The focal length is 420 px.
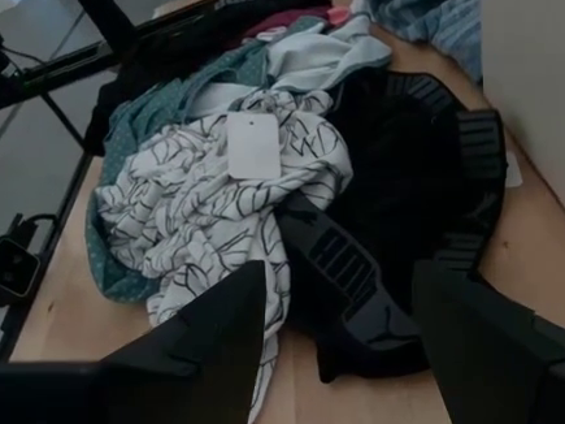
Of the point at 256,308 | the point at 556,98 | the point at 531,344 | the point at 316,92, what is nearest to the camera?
the point at 531,344

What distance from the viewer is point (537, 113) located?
25.6 centimetres

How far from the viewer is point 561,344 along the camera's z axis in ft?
0.203

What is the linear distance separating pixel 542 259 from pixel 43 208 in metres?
0.487

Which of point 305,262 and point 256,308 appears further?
point 305,262

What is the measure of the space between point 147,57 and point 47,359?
1.055ft

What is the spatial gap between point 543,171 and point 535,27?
0.094 meters

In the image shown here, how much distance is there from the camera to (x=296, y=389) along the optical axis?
25.2cm

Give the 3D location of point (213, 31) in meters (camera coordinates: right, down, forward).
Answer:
(-0.076, -0.199, 0.466)

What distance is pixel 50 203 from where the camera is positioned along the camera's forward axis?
0.488 m

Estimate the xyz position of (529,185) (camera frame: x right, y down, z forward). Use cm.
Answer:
(17.0, -1.8, 28.1)

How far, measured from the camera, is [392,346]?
0.206 metres

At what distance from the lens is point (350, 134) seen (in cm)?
30.5

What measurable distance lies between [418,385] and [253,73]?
293 millimetres

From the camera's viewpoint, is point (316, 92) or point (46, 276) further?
point (46, 276)

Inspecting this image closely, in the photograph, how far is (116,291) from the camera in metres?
0.319

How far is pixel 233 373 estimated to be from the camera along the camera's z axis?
7.5 cm

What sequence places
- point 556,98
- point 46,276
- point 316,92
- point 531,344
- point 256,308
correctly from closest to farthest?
point 531,344 < point 256,308 < point 556,98 < point 316,92 < point 46,276

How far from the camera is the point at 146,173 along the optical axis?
33.2cm

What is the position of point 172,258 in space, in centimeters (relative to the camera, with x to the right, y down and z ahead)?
(-7.4, 3.1, 28.6)

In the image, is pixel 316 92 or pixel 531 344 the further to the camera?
pixel 316 92

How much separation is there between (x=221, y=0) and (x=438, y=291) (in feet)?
1.630

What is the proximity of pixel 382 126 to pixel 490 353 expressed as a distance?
23.5 cm
